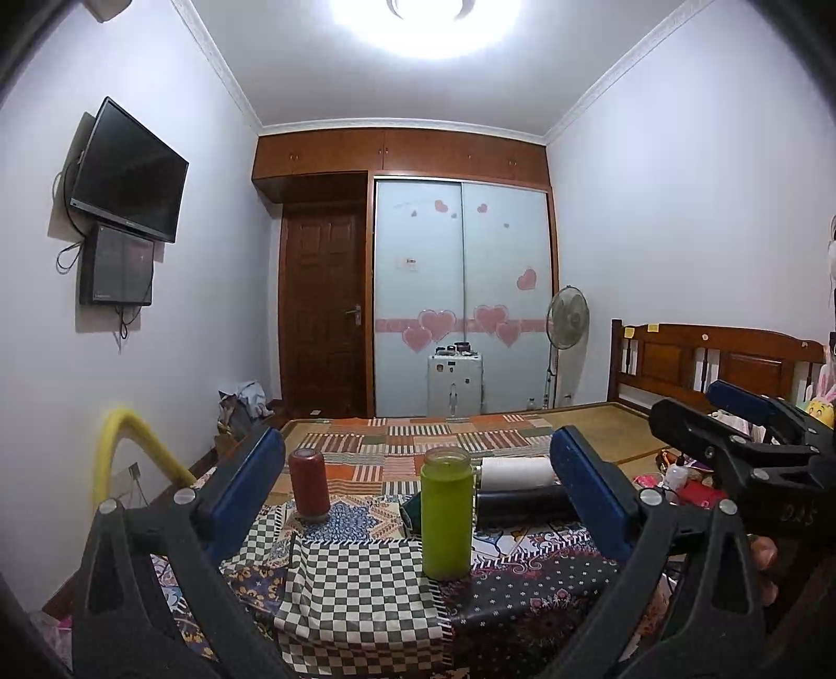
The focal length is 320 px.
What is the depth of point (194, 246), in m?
1.456
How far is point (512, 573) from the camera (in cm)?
31.5
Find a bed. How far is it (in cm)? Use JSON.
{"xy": [590, 422], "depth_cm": 139.4}
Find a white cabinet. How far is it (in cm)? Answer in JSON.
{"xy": [454, 384], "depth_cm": 204.6}
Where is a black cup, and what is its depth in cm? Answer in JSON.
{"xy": [522, 504], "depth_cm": 42.1}
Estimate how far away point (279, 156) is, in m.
2.167
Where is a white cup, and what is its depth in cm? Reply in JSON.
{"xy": [517, 473], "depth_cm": 48.7}
